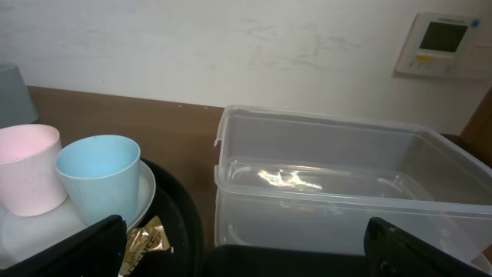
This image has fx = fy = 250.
* **lateral correction for the blue cup at [98, 161]:** left
* **fingertip distance (the pink cup at [33, 192]):** 27 centimeters
* **jaw tips to the blue cup at [98, 161] forward along the gripper's axis:** 17 centimeters
* **lateral move to align with the round black serving tray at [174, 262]:** left by 7 centimeters
* **hand-cam up/down offset from the gripper axis to the round black serving tray:** down by 15 centimeters
* **remaining end effector advance to the round black serving tray:** 11 centimeters
